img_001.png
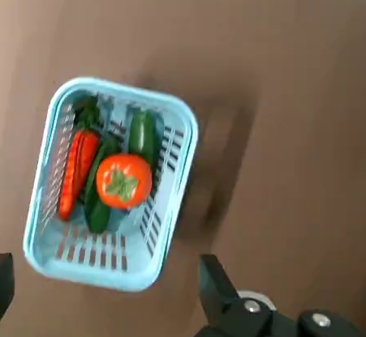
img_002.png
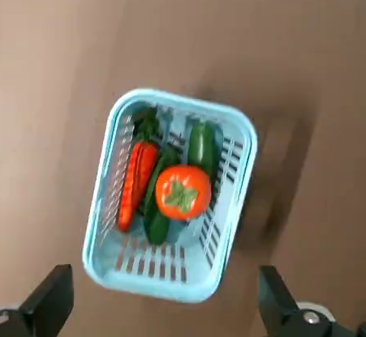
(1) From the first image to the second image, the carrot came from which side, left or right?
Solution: left
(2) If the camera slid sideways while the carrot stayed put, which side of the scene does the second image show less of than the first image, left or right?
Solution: right
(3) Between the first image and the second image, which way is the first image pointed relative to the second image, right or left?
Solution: right
